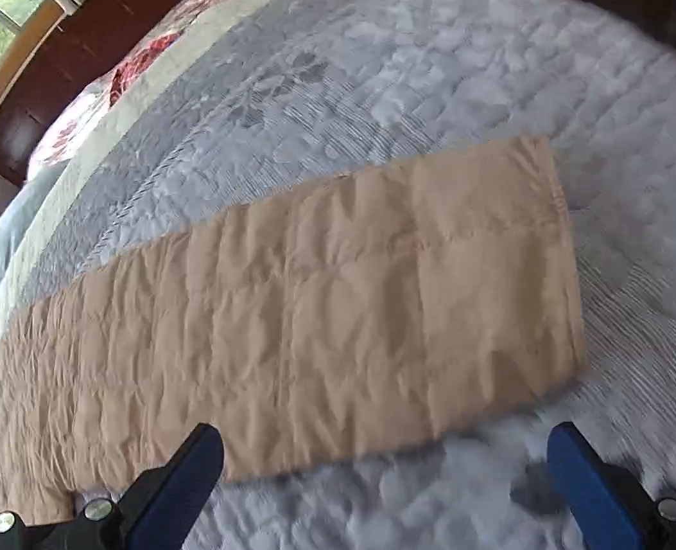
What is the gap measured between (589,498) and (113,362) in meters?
0.256

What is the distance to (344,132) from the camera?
0.738 ft

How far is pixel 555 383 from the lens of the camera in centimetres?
11.7

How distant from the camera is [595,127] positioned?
15.8 cm

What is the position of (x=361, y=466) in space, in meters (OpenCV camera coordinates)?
(0.008, 0.079, 0.150)

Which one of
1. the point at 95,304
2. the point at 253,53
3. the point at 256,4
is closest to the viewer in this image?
the point at 95,304

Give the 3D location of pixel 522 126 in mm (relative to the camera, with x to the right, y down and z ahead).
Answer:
(91, -79, 176)

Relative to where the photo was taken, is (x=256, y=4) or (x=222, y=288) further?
(x=256, y=4)

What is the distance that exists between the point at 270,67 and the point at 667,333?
1.081 feet

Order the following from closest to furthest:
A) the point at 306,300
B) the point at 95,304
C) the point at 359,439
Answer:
the point at 359,439 < the point at 306,300 < the point at 95,304

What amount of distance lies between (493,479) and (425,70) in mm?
225

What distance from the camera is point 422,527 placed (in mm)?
129

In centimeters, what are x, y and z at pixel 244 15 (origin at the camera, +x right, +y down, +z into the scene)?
(-12.4, -32.1, 39.8)

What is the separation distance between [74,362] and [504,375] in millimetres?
290

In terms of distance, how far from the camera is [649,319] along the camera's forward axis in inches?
4.70

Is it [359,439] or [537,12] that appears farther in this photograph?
[537,12]

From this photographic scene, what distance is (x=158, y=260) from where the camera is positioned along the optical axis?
8.96 inches

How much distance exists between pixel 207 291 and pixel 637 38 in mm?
306

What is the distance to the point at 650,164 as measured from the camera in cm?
13.9

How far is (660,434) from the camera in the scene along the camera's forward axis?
0.101 metres

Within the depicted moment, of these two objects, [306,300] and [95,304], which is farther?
[95,304]

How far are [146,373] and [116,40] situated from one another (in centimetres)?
256.4

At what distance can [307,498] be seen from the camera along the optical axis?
154mm
